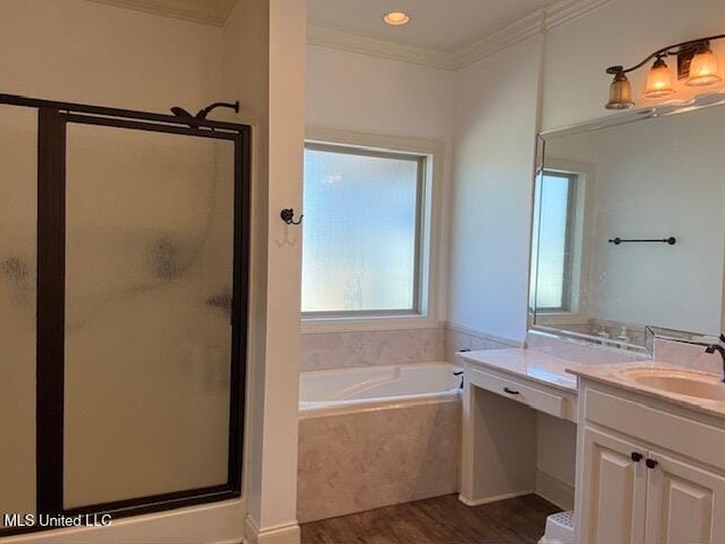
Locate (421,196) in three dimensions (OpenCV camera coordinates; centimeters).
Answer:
(42, -54, 403)

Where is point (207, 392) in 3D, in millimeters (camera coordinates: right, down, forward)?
(-700, 543, 2544)

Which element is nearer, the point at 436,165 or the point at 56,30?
the point at 56,30

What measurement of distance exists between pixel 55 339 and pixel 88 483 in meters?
0.62

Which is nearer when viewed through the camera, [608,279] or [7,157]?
[7,157]

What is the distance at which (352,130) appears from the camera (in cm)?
362

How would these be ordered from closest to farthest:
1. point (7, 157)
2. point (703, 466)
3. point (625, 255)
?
point (703, 466) < point (7, 157) < point (625, 255)

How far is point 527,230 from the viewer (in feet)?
10.9

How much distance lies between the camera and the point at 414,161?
3991 millimetres

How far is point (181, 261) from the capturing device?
2.46 metres

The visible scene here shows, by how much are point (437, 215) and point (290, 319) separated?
1.86 meters

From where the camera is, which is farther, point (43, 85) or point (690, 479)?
point (43, 85)

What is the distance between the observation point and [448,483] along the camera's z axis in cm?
312

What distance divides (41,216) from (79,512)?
122 cm

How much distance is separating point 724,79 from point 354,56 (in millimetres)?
2086

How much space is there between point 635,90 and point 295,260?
1.82 meters

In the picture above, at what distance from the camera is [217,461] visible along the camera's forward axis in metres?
2.57

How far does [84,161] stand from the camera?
7.37ft

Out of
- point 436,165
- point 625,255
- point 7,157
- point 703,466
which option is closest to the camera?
point 703,466

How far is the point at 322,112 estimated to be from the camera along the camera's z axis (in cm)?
353

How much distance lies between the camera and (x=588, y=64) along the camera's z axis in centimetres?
297

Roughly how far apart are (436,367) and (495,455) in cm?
91

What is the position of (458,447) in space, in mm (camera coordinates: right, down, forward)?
(530, 974, 3118)
